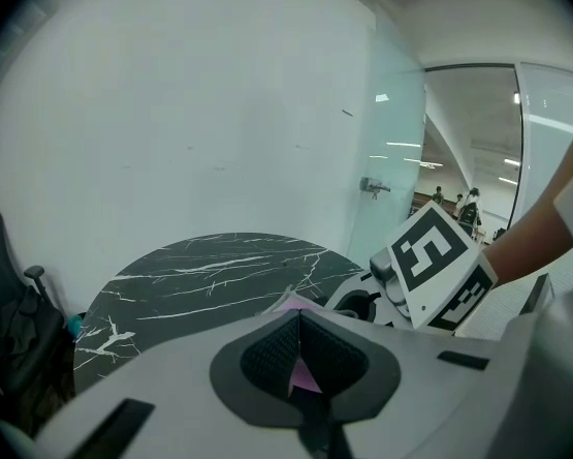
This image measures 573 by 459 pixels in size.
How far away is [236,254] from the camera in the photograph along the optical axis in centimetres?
52.6

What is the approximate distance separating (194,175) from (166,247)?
0.308 metres

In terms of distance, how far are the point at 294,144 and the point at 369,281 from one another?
0.748m

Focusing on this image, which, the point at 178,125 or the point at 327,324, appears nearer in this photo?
the point at 327,324

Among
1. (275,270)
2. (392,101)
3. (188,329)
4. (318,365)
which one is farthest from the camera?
(392,101)

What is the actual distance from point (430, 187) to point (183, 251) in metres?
5.660

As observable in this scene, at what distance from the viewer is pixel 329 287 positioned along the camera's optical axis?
0.404 metres

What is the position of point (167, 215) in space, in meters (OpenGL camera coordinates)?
(-0.507, 0.062, -0.585)

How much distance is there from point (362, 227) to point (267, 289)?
923 millimetres

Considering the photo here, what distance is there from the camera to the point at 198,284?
362mm

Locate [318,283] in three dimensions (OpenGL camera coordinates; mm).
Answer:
(90, -154, -419)

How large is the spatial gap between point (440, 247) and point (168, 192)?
0.785 meters

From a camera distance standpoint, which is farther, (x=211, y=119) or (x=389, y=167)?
(x=389, y=167)

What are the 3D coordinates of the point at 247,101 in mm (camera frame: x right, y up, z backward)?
(-179, 557, -570)

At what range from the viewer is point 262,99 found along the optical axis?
59.0cm

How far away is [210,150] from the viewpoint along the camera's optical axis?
58.6cm

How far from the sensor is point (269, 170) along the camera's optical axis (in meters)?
0.719

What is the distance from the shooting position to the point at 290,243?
0.655 meters

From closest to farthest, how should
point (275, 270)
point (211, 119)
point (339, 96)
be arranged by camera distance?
point (275, 270)
point (211, 119)
point (339, 96)

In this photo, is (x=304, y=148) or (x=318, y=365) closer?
(x=318, y=365)

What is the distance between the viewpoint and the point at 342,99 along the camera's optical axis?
28.38 inches

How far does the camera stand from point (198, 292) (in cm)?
34.0

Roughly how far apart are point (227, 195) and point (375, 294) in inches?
26.62
